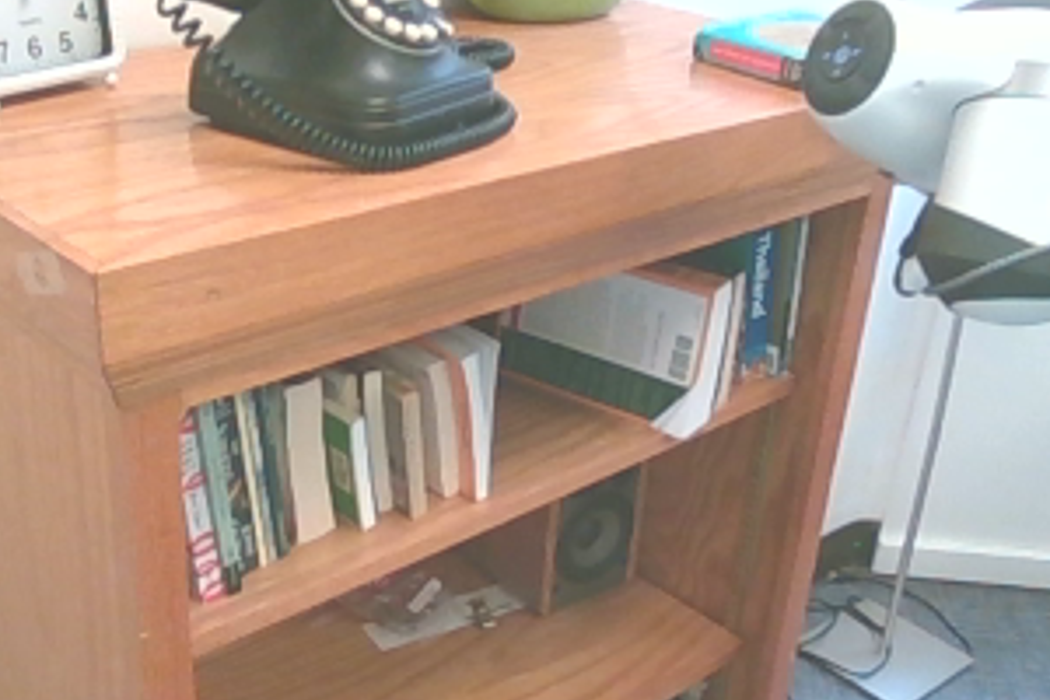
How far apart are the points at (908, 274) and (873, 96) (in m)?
0.20
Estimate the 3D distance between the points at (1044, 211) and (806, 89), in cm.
15.4
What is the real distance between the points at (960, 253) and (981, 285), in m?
0.02
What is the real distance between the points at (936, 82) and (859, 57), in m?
0.04
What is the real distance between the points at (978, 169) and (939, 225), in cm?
3.5
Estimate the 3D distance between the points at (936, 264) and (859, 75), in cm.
11.3
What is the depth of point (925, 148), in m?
0.82
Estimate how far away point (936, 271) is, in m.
0.77
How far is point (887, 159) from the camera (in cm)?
82.6
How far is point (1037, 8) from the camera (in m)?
0.75
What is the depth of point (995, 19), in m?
0.76
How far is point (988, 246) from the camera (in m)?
0.74
